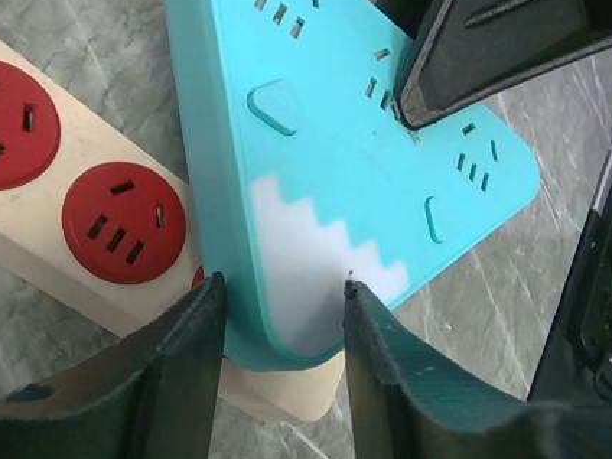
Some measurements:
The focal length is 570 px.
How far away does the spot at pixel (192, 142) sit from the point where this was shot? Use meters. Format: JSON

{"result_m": 0.161}

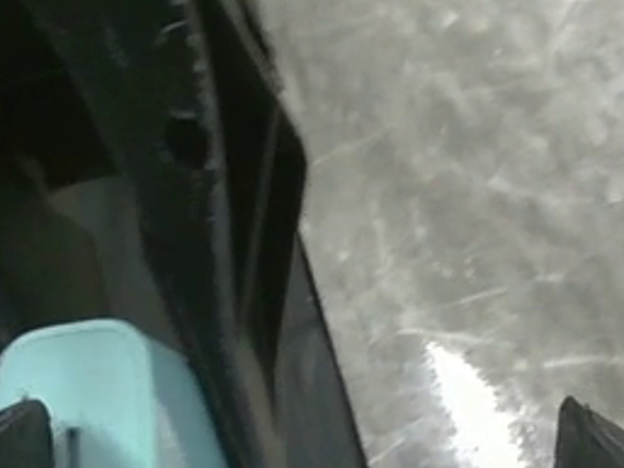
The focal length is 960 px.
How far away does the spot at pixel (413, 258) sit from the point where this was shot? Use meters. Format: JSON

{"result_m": 0.419}

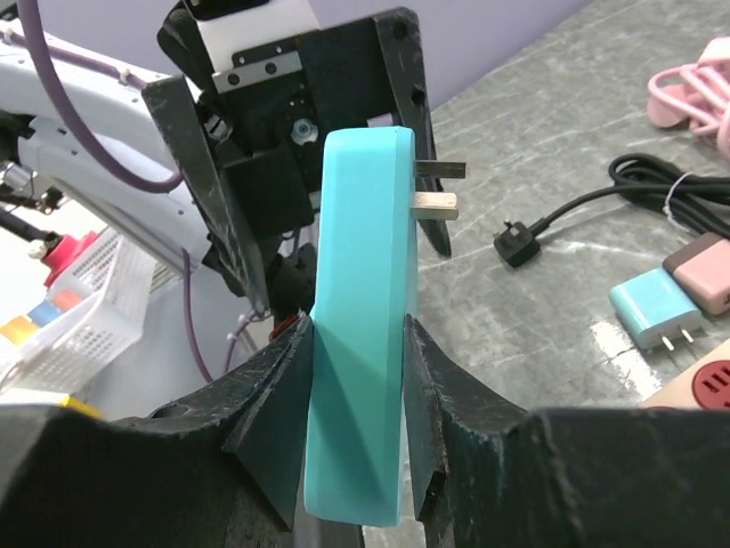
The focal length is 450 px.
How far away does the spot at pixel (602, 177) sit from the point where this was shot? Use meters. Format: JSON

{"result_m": 0.437}

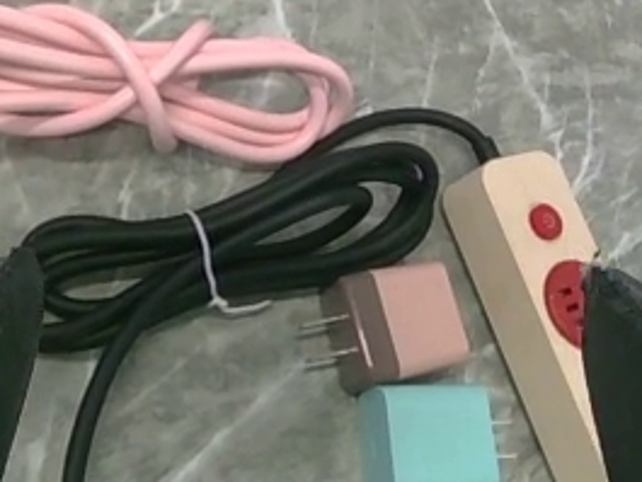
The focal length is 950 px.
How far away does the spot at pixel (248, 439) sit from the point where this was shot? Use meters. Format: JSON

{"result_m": 0.344}

